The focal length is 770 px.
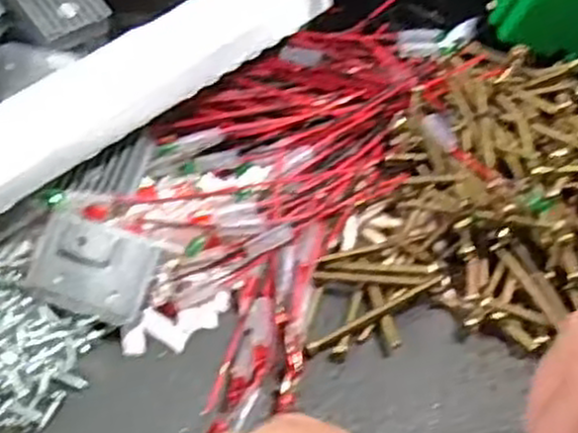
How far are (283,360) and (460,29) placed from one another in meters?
0.189

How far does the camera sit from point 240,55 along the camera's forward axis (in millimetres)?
341

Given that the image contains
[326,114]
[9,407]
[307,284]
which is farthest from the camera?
[326,114]

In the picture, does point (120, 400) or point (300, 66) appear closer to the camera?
point (120, 400)

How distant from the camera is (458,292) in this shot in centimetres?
30.4

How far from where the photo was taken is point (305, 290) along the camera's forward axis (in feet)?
0.972

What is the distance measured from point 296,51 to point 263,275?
4.58 inches

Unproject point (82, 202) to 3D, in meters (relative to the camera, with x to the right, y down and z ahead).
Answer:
(-0.079, -0.006, 0.295)

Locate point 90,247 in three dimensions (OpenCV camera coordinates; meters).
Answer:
(-0.074, 0.012, 0.289)

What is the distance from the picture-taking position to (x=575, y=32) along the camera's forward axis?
33.5 cm

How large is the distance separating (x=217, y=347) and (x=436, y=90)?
0.145 metres

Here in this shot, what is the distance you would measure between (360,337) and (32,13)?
196 millimetres

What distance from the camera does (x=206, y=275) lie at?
307 millimetres

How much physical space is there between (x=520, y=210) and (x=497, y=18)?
0.104 meters

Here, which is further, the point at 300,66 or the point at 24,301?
the point at 300,66

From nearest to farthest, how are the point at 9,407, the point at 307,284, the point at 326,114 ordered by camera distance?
the point at 9,407
the point at 307,284
the point at 326,114

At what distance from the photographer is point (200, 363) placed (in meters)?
0.292

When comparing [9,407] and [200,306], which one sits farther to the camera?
[200,306]

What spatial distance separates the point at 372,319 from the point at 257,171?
0.078m

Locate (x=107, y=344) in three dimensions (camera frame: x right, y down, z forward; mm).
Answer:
(-68, 48, 290)

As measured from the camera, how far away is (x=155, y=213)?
31.0 centimetres

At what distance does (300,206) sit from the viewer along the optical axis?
311mm

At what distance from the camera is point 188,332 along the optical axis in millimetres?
296
